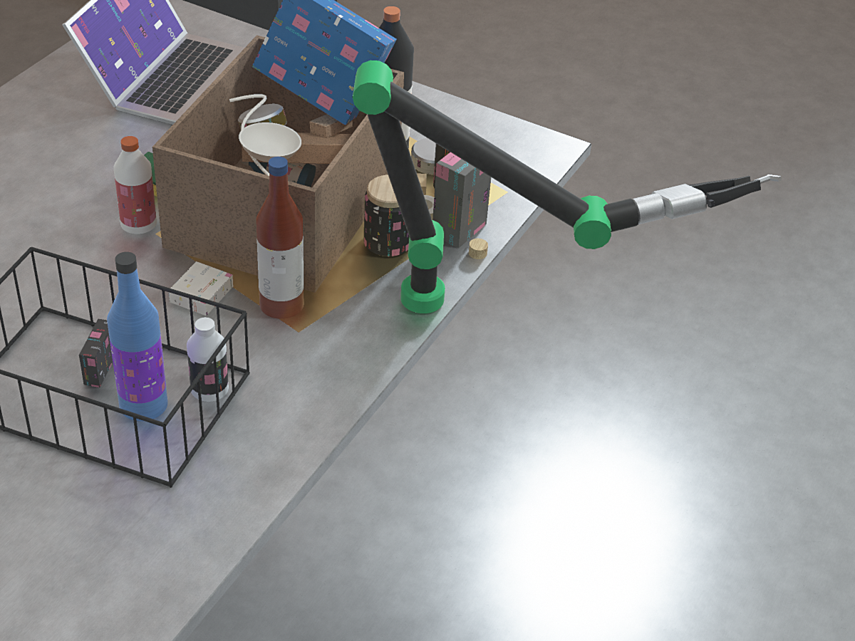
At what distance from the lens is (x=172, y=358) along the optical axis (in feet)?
7.453

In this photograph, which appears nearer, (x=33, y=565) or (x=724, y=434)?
(x=33, y=565)

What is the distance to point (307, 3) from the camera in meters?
2.442

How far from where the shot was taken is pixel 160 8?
2934 mm

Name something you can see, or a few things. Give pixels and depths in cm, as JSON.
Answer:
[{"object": "cylinder", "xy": [478, 248], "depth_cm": 249.0}, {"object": "bottle", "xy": [280, 247], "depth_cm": 225.0}]

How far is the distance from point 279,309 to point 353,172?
0.284 metres

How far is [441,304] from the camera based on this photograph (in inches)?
94.12

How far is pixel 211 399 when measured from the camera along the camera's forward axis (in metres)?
2.203

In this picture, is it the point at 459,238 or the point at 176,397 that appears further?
the point at 459,238

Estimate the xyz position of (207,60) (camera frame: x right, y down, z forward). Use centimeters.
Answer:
(-46.5, -55.1, 292.0)

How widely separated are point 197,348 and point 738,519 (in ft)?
5.466

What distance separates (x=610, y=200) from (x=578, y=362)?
73.4 cm

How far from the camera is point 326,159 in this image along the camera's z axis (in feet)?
8.157

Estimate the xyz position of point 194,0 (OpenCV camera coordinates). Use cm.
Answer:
(-78.0, -107.4, 462.9)

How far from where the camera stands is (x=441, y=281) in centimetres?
239.7

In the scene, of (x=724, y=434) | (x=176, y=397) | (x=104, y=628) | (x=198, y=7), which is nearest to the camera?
(x=104, y=628)

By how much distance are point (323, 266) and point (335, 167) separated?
0.618 ft

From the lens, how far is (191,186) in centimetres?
235.7
